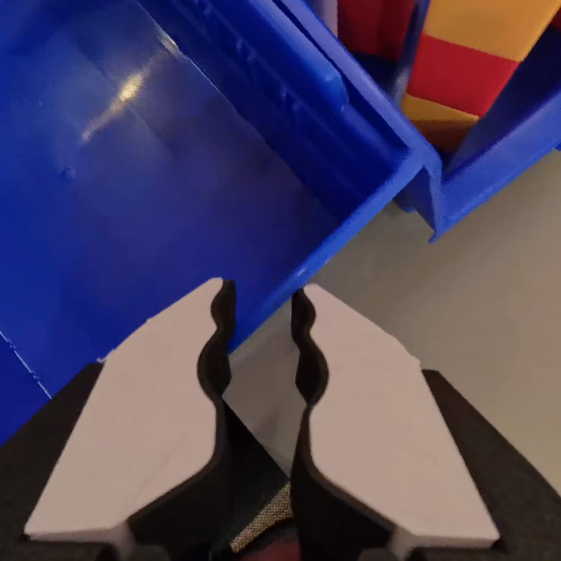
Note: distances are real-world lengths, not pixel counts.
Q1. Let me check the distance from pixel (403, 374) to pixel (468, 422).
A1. Looks like 0.6 in.

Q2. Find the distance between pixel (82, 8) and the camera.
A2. I'd say 9.7 in.

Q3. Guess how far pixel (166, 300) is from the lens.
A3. About 9.0 in from the camera.

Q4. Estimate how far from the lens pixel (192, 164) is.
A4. It's 9.1 in away.

